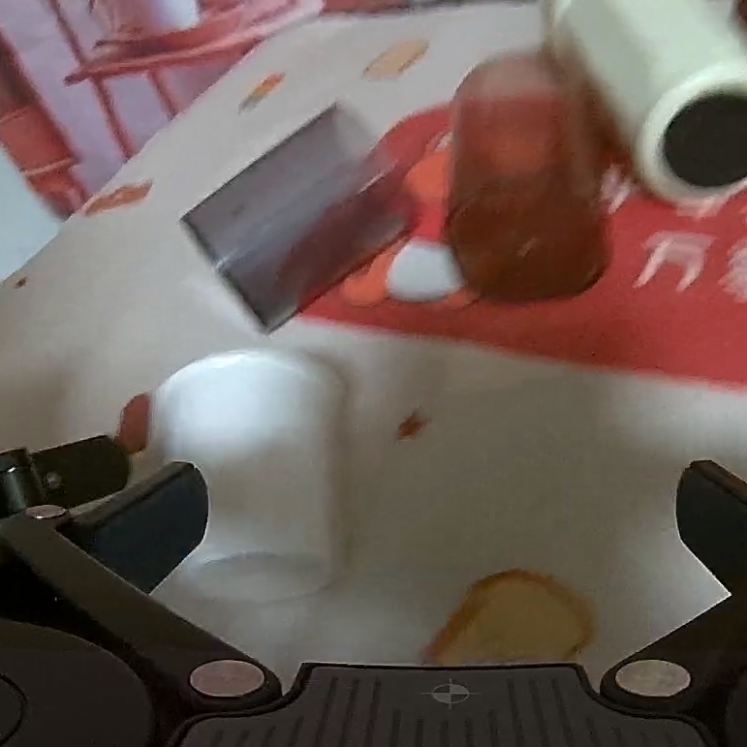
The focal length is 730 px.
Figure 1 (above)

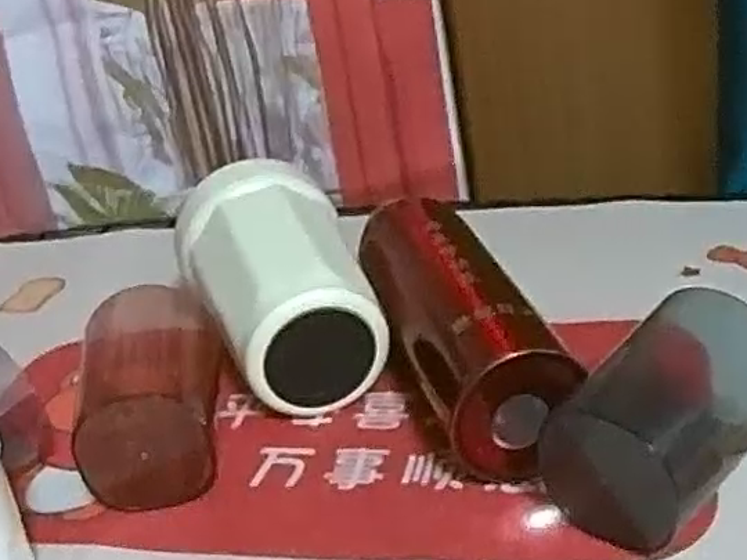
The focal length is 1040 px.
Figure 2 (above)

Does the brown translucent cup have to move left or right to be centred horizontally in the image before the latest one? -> left
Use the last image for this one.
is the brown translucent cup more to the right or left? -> left
